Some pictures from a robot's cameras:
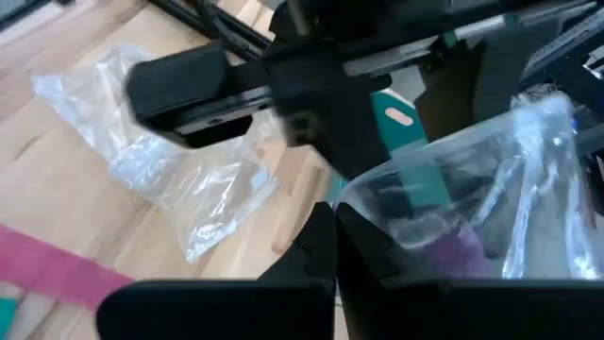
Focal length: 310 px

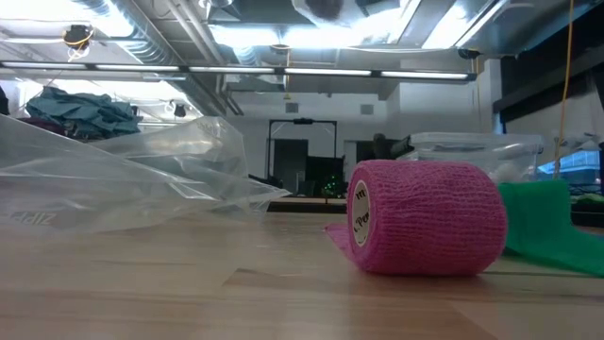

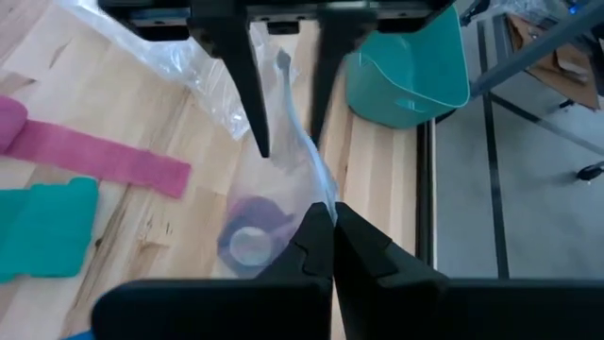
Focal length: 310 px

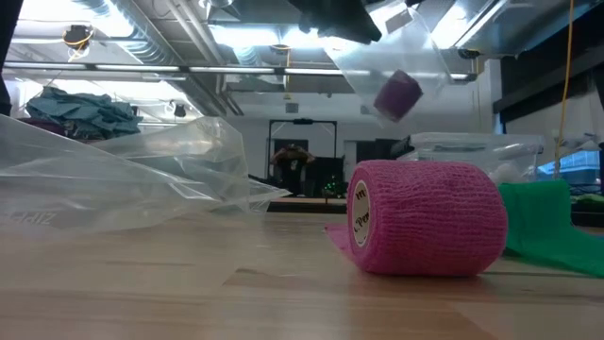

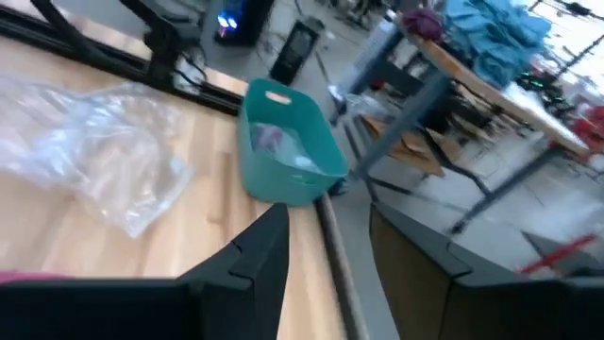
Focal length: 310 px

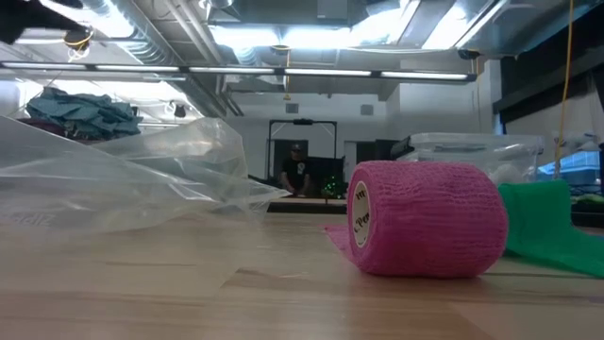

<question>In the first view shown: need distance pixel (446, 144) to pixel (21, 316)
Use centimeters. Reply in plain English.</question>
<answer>Between pixel (446, 144) and pixel (21, 316), the distance is 45.3 cm.</answer>
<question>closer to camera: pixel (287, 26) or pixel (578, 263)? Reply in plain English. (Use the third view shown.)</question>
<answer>Between pixel (287, 26) and pixel (578, 263), the one more in the foreground is pixel (287, 26).</answer>
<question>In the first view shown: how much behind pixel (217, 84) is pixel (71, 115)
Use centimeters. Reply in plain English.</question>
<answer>The distance from the camera to pixel (71, 115) exceeds that to pixel (217, 84) by 28.9 cm.</answer>
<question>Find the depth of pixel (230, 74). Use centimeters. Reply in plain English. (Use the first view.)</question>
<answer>Pixel (230, 74) lies at roughly 11.9 cm from the camera.</answer>
